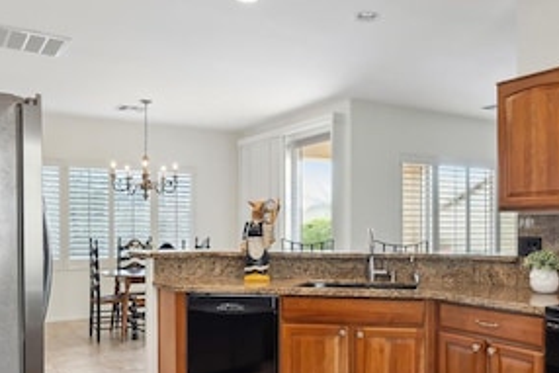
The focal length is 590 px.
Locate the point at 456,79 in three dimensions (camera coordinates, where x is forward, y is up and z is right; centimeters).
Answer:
(558, 104, 173)

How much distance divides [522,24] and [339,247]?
3598 millimetres

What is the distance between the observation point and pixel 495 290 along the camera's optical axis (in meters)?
3.25

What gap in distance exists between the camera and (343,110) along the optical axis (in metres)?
6.59

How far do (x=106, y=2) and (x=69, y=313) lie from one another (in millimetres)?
5096

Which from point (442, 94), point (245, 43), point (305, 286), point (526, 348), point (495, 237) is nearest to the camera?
point (526, 348)

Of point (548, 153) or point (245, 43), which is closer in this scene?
point (548, 153)

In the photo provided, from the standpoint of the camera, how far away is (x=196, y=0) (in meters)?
3.95

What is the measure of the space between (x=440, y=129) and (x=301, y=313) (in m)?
4.35

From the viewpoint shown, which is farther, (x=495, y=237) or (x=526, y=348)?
(x=495, y=237)

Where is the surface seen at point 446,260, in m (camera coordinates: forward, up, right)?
(3.74, -0.49, 1.11)

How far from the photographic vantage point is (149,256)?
13.3ft

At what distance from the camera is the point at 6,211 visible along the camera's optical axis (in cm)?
229

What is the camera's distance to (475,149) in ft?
24.2

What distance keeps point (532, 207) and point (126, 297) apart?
4704mm

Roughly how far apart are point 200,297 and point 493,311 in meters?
1.75

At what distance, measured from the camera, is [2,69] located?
18.8 ft

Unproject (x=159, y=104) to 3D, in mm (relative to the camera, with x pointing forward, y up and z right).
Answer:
(7214, 946, -1364)

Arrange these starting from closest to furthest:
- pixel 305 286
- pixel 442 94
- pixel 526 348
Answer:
pixel 526 348 < pixel 305 286 < pixel 442 94

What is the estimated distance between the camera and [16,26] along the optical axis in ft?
14.9

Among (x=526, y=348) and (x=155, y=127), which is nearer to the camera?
(x=526, y=348)

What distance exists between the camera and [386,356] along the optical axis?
331 cm

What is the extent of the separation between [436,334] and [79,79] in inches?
175
